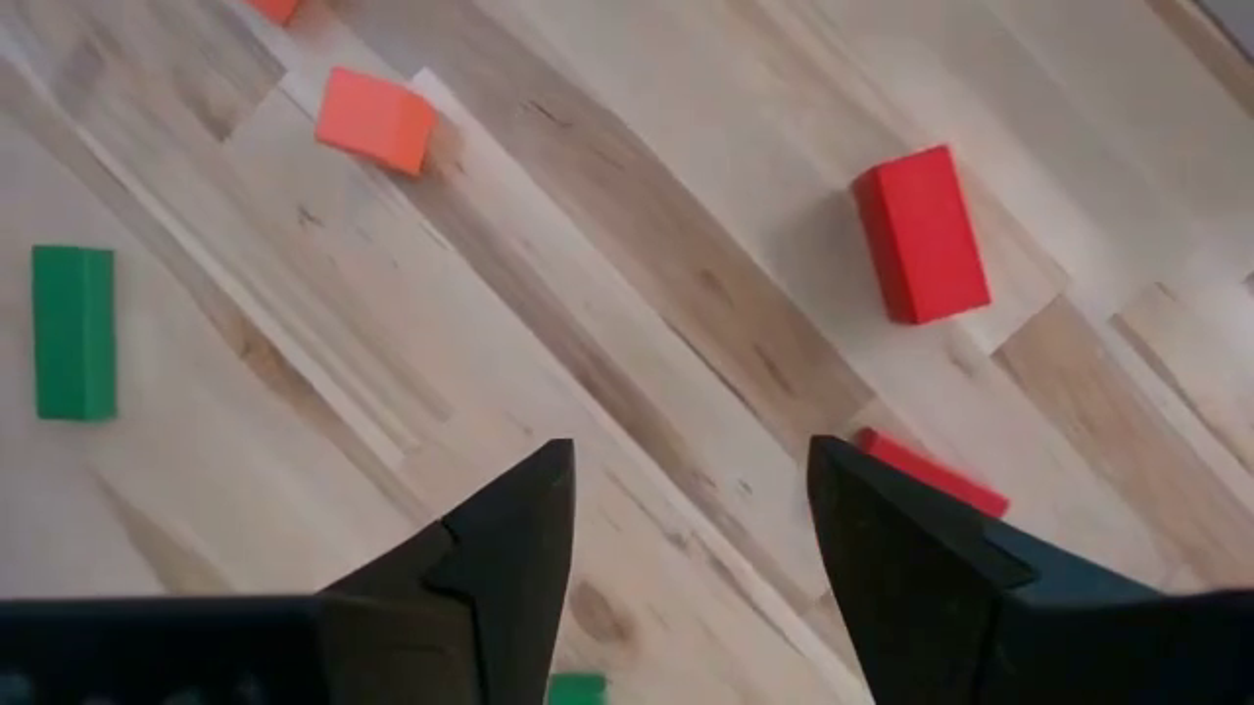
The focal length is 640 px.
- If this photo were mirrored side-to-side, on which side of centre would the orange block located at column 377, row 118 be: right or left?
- right
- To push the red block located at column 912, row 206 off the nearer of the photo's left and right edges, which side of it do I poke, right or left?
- left
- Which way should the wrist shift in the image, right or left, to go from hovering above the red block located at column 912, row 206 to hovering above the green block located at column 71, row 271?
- left
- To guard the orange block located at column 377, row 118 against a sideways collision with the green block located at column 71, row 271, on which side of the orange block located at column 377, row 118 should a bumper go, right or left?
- left
